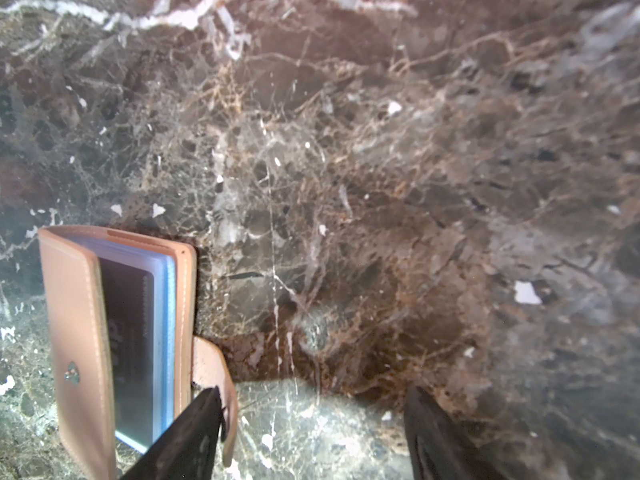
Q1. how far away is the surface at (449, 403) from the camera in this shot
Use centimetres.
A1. 9.3 centimetres

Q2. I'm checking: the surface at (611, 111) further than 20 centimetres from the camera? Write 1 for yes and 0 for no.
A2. 0

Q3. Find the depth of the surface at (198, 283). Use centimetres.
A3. 12.3 centimetres

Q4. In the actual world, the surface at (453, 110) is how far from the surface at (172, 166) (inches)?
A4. 4.5 inches

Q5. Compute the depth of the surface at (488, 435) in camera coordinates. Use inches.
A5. 3.5 inches

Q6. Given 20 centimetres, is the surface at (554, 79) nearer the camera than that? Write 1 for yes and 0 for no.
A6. 1

